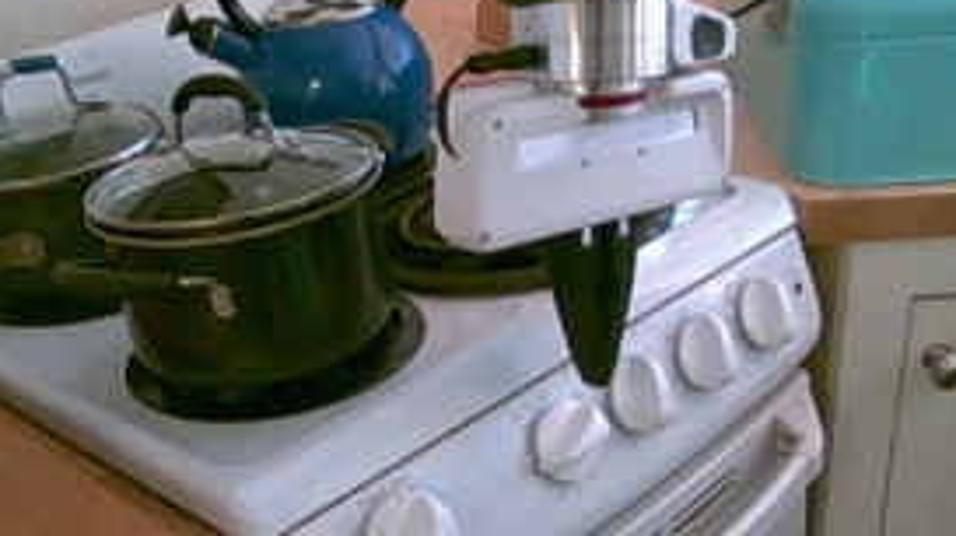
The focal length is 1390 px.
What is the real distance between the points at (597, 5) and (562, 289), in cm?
16.1
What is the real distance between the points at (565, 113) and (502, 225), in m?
0.068
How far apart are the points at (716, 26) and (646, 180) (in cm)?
9.0
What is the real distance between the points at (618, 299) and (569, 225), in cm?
6.2
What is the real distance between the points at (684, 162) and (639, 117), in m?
0.045
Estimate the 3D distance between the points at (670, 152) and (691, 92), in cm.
3.4
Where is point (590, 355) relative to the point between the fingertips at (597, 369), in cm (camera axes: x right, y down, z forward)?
-0.6, -0.6, -2.1
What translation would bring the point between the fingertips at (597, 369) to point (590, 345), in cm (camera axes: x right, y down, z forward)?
-0.6, -1.2, -2.5
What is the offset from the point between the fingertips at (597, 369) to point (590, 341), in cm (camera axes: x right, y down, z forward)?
-0.6, -1.4, -2.6
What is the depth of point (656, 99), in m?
0.760
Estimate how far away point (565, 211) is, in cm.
74.2
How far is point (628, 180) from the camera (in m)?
0.766
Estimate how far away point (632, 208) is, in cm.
77.6
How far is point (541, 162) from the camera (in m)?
0.722
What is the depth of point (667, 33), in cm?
72.0
